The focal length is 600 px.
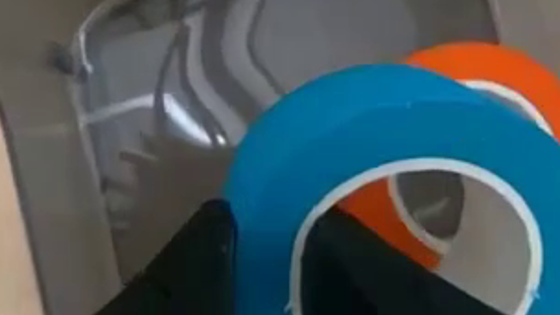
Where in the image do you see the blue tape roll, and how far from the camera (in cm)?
(422, 135), 9.7 cm

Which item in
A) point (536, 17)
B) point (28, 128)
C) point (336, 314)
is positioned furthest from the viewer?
point (536, 17)

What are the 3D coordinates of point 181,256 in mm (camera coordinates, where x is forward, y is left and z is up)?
(78, 13, -13)

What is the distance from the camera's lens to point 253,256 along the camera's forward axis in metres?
0.096

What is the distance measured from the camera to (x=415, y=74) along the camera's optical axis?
10.5 cm

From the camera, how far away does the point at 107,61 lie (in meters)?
0.161

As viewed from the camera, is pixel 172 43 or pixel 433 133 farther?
pixel 172 43

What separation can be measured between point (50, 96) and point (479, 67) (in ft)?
0.368

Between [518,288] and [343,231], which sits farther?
[518,288]

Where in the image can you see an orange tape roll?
(518, 96)

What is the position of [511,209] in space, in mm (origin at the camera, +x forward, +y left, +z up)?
(106, -38, -8)

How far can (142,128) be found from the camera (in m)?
0.162

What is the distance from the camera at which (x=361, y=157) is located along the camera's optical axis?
9.6cm

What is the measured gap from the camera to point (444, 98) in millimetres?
96

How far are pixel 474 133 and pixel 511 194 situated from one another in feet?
0.042

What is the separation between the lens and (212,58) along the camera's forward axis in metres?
0.166

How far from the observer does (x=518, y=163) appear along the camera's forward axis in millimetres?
100

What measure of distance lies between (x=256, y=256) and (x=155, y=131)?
0.251 feet
